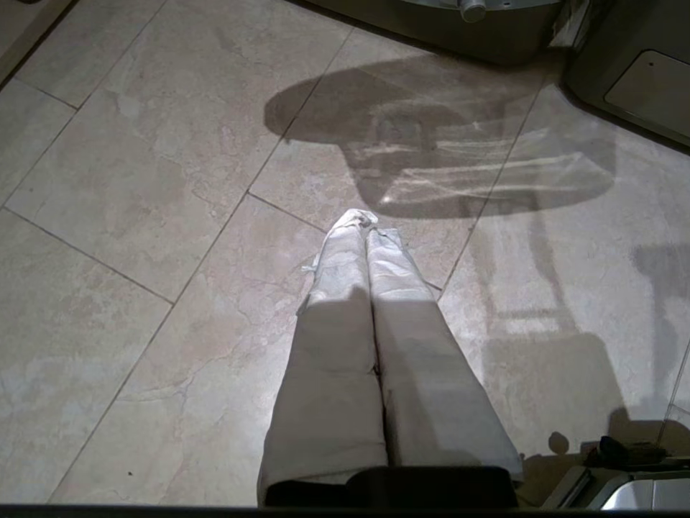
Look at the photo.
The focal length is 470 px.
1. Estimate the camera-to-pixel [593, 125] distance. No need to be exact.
Pixel [593, 125] sits about 0.78 meters away.
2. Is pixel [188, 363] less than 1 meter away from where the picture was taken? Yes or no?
yes
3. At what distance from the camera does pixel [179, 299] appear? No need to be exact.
It's 0.68 meters away.
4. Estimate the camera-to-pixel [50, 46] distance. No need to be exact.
Maybe 0.81 meters.
